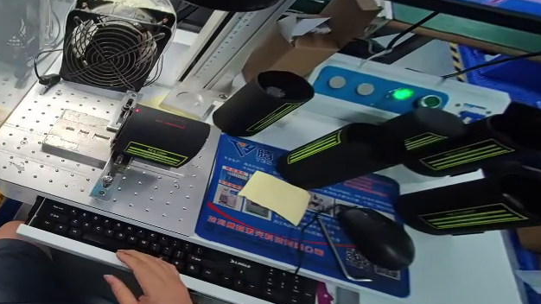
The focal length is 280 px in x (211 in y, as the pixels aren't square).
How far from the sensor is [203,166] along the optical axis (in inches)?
19.80

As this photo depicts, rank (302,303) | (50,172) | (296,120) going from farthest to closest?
(296,120)
(302,303)
(50,172)

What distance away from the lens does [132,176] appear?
16.45 inches

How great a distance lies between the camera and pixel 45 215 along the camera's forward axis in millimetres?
337

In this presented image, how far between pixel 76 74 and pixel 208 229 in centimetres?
41.2

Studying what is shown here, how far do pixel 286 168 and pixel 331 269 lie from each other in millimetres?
206

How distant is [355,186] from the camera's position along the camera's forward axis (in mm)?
677

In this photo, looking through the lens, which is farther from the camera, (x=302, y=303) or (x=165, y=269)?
(x=302, y=303)

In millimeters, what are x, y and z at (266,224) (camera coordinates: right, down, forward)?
(9, 141, 508)

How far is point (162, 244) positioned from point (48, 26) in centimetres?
58.4

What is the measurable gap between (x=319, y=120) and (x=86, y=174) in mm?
481

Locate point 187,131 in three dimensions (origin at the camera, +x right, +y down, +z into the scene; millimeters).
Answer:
(-78, -40, 383)

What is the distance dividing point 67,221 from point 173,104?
340mm

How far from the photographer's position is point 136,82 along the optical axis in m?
0.507

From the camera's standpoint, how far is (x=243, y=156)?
0.572 meters

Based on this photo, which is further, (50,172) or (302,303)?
(302,303)

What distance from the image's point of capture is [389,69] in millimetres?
815

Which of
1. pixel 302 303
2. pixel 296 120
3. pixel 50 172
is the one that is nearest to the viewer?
pixel 50 172

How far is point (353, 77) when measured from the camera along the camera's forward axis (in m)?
0.761

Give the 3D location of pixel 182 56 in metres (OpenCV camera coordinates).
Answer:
(-0.143, -0.264, 0.642)

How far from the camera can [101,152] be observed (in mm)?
392

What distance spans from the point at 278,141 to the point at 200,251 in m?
0.301
